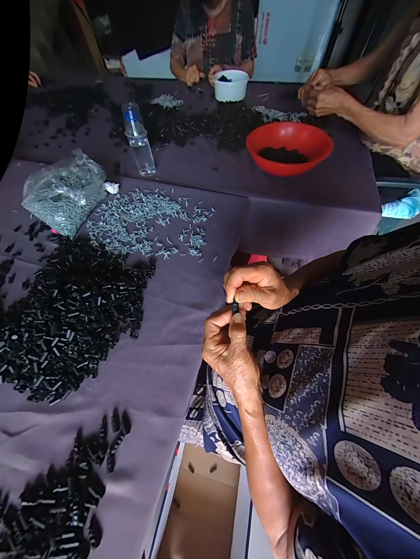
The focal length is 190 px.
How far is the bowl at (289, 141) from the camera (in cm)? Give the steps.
Opposite edges: (246, 147), (333, 147)
True size ≈ 27.4 cm
Size in the image = 333 − 246 = 87 px
Depth = focal length × true size ÷ size in the image = 190 × 27.4 ÷ 87 = 59.8 cm
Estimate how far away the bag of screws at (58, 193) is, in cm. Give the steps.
Opposite edges: (89, 157), (40, 220)
True size ≈ 21.8 cm
Size in the image = √((89 − 40)² + (220 − 157)²) = 80 px
Depth = focal length × true size ÷ size in the image = 190 × 21.8 ÷ 80 = 51.8 cm
